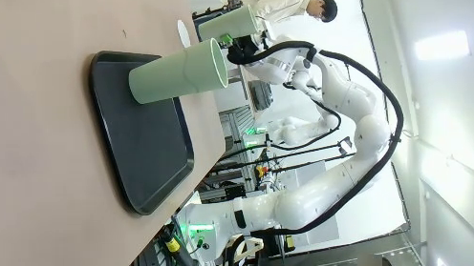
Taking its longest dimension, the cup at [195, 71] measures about 0.160 meters.
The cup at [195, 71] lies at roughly 0.520 meters from the camera.
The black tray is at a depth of 0.619 meters.
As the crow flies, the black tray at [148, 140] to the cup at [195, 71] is 0.164 meters.
